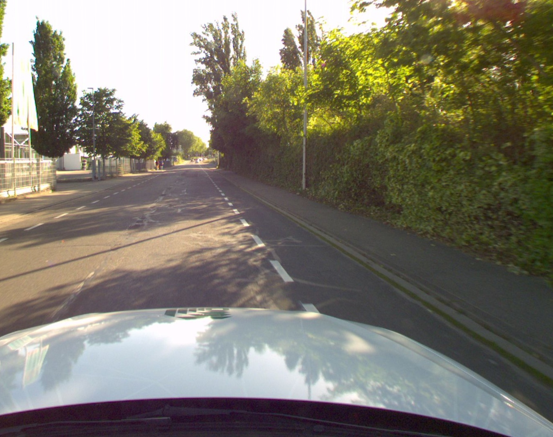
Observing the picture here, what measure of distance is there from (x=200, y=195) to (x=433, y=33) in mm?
11956

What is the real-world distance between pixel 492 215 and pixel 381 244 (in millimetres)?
1616

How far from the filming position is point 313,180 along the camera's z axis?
15464mm

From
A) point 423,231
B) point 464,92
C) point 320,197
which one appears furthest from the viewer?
point 320,197

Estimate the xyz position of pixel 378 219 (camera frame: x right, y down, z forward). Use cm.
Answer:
(220, -6, 983)

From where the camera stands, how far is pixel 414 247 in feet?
23.3

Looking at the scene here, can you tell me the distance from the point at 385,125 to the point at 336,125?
11.5ft

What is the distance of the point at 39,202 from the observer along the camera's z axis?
45.6ft

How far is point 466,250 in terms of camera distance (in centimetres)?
683

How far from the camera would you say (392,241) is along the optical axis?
7600 mm

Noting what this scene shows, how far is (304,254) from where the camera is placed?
21.7ft

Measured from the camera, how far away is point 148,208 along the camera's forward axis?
466 inches

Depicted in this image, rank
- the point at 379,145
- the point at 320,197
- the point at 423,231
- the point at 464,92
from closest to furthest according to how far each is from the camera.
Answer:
the point at 464,92, the point at 423,231, the point at 379,145, the point at 320,197

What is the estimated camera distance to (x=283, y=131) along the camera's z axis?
21.9 meters

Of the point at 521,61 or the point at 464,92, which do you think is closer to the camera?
the point at 521,61

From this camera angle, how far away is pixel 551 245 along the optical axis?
18.5 feet

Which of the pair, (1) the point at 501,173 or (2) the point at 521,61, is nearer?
(2) the point at 521,61

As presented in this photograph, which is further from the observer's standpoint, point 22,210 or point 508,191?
point 22,210

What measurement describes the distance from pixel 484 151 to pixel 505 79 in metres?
1.25

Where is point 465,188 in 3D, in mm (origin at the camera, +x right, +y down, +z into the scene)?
(2990, -560, 7320)

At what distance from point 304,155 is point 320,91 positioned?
4.72 m

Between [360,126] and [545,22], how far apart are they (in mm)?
6173

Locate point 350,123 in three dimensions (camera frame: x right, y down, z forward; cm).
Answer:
(213, -285, 1233)
